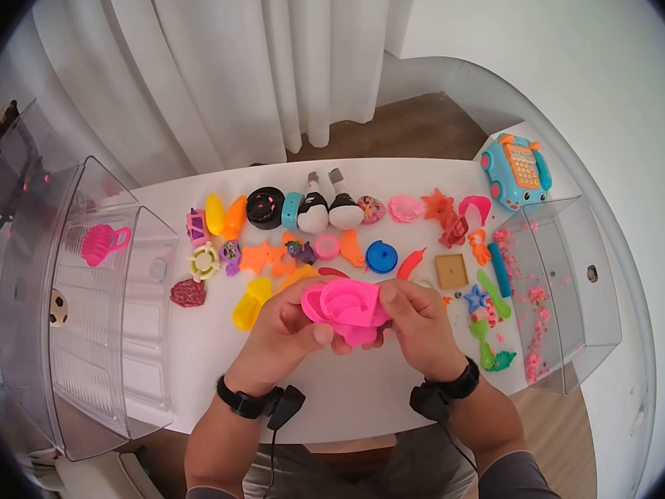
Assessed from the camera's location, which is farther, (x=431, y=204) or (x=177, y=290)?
(x=431, y=204)

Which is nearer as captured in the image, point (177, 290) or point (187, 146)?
point (177, 290)

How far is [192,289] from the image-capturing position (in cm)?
36.3

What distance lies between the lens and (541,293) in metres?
0.354

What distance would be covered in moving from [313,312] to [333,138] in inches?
46.36

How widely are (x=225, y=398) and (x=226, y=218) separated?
27.0 centimetres

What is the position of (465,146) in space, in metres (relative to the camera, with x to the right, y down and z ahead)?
(0.788, -0.612, 1.284)

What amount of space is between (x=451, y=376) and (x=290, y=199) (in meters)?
0.324

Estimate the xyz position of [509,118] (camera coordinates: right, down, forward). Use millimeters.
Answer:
(1087, -809, 1144)

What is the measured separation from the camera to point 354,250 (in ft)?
1.295

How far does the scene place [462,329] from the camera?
1.179ft

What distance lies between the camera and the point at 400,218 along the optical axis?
0.413 metres

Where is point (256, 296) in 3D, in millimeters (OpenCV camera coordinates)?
(-112, 69, 362)

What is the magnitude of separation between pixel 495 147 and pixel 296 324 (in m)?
0.492

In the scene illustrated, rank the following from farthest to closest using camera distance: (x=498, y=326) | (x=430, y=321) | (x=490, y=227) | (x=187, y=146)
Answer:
(x=187, y=146)
(x=490, y=227)
(x=498, y=326)
(x=430, y=321)

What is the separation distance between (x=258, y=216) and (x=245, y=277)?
97mm

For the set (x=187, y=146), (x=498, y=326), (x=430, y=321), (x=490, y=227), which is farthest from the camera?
(x=187, y=146)

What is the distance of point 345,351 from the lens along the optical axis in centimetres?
24.5

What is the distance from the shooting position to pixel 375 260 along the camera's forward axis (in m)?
0.385

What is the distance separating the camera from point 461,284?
38.0cm

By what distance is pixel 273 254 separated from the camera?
0.387 m

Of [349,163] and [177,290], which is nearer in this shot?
[177,290]

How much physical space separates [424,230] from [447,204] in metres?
0.071
